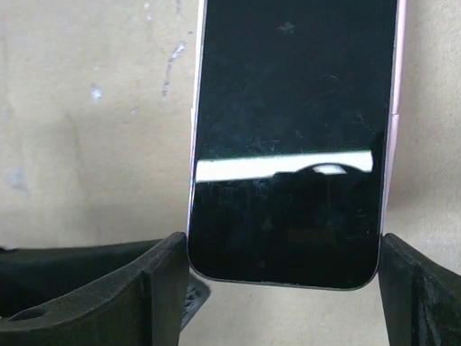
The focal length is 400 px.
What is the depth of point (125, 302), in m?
0.086
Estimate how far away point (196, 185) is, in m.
0.145
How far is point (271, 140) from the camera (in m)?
0.142
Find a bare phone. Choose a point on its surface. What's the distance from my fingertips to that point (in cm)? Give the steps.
Where the fingertips would meet: pixel (284, 242), depth ≈ 15.0 cm
Bare phone: pixel (296, 110), depth ≈ 14.1 cm
Forward = object depth − fingertip depth = 14.1 − 15.0 = -0.9 cm
Right of the fingertips ≈ 0.4 cm
Down from the fingertips ≈ -4.8 cm
Distance = √(forward² + right² + down²) = √((-0.9)² + 0.4² + (-4.8)²) = 4.9 cm
